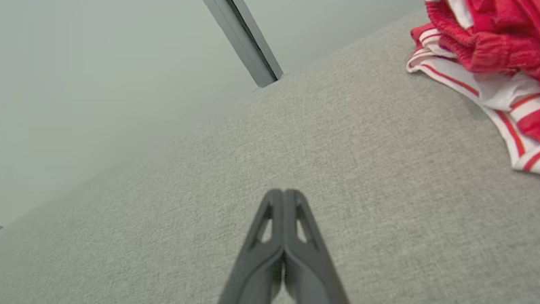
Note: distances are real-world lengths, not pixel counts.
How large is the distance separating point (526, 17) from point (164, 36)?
640 mm

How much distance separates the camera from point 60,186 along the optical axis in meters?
0.935

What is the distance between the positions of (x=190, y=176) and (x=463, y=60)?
0.253 metres

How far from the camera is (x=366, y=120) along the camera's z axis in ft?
0.863

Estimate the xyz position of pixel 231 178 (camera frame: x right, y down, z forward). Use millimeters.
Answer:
(-34, 23, 296)

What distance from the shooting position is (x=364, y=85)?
12.02 inches

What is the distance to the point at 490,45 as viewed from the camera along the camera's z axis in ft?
0.584

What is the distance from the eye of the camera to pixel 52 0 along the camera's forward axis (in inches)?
25.73

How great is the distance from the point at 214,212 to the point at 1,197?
1014mm

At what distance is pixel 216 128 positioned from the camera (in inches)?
15.95

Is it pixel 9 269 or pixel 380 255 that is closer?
pixel 380 255

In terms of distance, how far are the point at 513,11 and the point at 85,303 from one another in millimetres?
361

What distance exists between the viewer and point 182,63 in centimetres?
71.9

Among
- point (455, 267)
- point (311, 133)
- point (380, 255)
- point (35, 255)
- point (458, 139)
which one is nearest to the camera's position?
point (455, 267)

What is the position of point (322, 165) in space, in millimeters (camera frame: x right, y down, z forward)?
(39, 10, 248)

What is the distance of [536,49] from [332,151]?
0.136m

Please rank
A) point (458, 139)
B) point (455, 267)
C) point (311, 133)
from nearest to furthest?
point (455, 267)
point (458, 139)
point (311, 133)

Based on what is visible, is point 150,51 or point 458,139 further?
point 150,51

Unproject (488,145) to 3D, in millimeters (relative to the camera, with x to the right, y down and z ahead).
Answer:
(129, -4, 190)

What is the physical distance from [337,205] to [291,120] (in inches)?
5.08

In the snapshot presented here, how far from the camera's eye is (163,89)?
754 mm

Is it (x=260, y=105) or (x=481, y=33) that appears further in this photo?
(x=260, y=105)

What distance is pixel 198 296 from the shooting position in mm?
216
